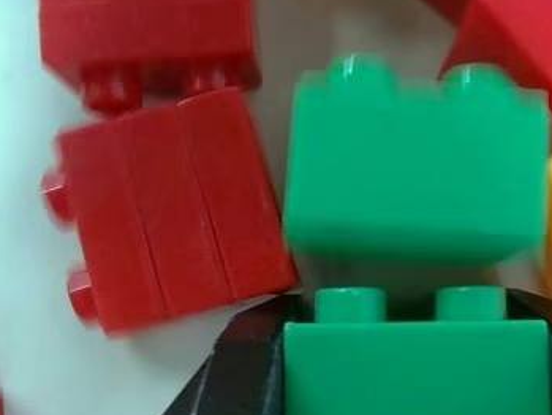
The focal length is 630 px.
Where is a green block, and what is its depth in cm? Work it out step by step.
Pixel: (437, 401)
Opposite edges: (284, 388), (547, 385)
Span in pixels = sqrt((547 - 284)^2 + (388 - 385)^2) = 263 px
Physical span: about 3.2 cm
Distance from the camera = focal length * physical span / span in pixels = 630 * 3.2 / 263 = 7.7 cm
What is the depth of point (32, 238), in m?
0.10
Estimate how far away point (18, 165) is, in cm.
10.3
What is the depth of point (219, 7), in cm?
9.1
